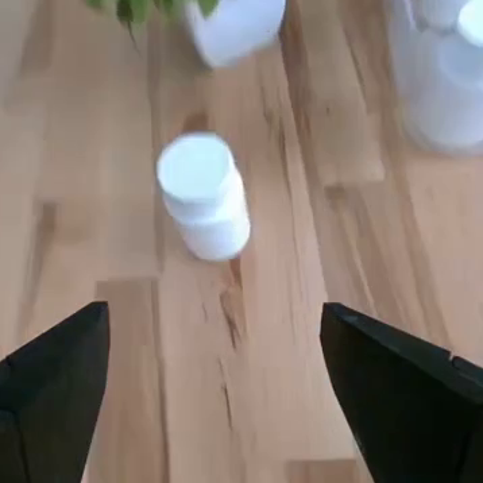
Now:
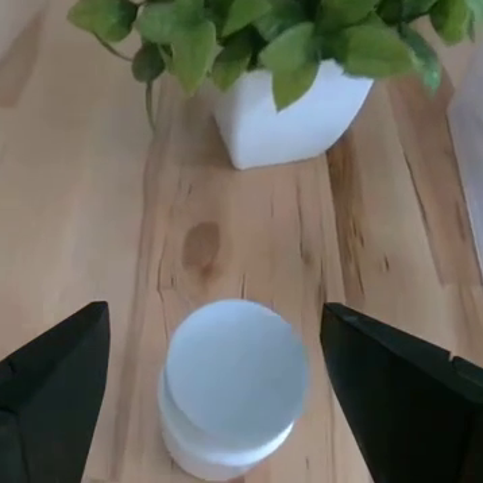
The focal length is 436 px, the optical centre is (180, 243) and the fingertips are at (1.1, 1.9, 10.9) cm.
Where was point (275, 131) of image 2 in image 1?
[228, 30]
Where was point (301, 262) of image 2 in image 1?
[265, 121]
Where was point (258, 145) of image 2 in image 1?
[218, 45]
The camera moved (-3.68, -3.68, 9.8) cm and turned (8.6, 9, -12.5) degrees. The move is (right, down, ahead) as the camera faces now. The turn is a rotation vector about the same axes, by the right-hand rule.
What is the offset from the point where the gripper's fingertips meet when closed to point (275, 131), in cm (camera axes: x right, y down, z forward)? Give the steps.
In image 1: (228, 30)
Lens distortion: small
With the camera's turn undone = (228, 30) rotated by (-8.6, -9, 12.5) degrees = (194, 115)
Parallax in x = 194 - 275 = -81 px
Pixels from centre = 194 - 180 = 14 px
Depth = (focal length * move right - pixels from centre * move ahead) / parallax = (436 * (-3.68) - 14 * 9.8) / (-81) = (-1604.48 - 137.2) / (-81) = -1741.68 / (-81) = 21.5 cm
Right of the camera = (x - centre x) * depth / focal length = (275 - 180) * 21.5 / 436 = 4.7 cm
Down from the camera = (y - centre y) * depth / focal length = (131 - 243) * 21.5 / 436 = -5.5 cm
Offset = (right, down, depth) - fingertips = (4.7, -5.5, 21.5) - (1.1, 1.9, 10.9) = (3.6, -7.4, 10.6) cm
Is that point where the fingertips would close? no
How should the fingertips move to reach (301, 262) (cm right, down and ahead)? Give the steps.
In image 1: (265, 121)
Lens distortion: small
With the camera's turn undone = (265, 121) rotated by (-8.6, -9, 12.5) degrees = (211, 203)
Parallax in x = 211 - 301 = -90 px
Pixels from centre = 211 - 180 = 31 px
Depth = (focal length * move right - pixels from centre * move ahead) / parallax = (436 * (-3.68) - 31 * 9.8) / (-90) = (-1604.48 - 303.8) / (-90) = -1908.28 / (-90) = 21.2 cm
Right of the camera = (x - centre x) * depth / focal length = (301 - 180) * 21.2 / 436 = 5.9 cm
Down from the camera = (y - centre y) * depth / focal length = (262 - 243) * 21.2 / 436 = 0.9 cm
Offset = (right, down, depth) - fingertips = (5.9, 0.9, 21.2) - (1.1, 1.9, 10.9) = (4.8, -1.0, 10.3) cm
Is that point where the fingertips would close? no
